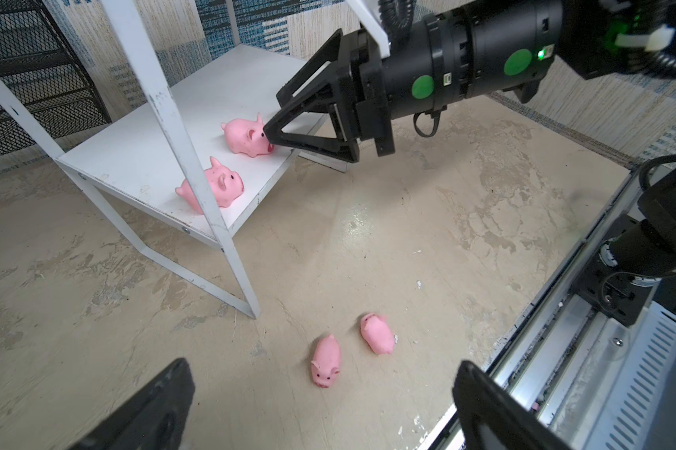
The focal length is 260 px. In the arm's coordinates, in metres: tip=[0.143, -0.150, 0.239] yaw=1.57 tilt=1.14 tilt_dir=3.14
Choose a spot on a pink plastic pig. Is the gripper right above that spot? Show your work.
Pink plastic pig: pixel (226, 188)
Going straight down, the gripper lands at: (321, 425)
Offset right in the image ≈ -0.076 m
Offset up in the image ≈ 0.135 m
Image right, in the arm's axes = (cos(yaw), sin(yaw)) = (cos(1.57), sin(1.57)) = (0.001, 1.000)
Image up, in the arm's axes = (-sin(yaw), cos(yaw)) = (-1.000, 0.001)
Move = offset right * image right + offset up * image up = -0.076 * (0.001, 1.000) + 0.135 * (-1.000, 0.001) = (-0.135, -0.076) m
Goal = tip + move = (0.143, -0.150) + (-0.135, -0.076) = (0.008, -0.226) m
Length of the move = sqrt((-0.135)^2 + (-0.076)^2) = 0.155 m
Lined up (within 0.02 m)? 0.155 >= 0.02, so no
